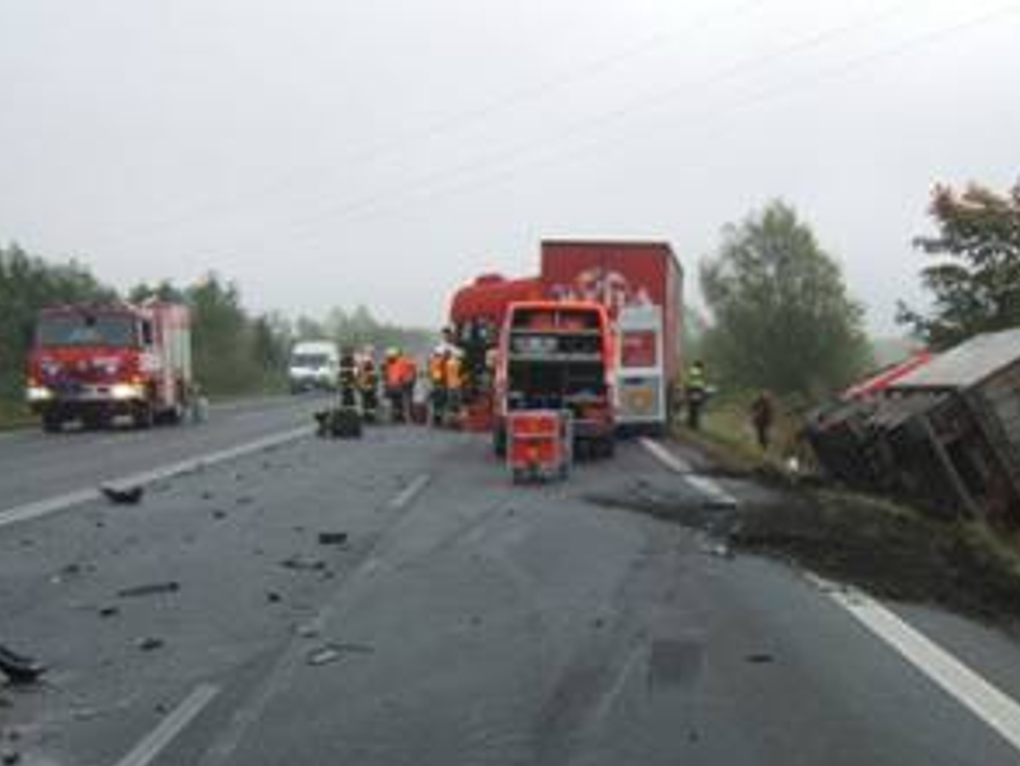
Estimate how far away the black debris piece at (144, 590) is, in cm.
972.7
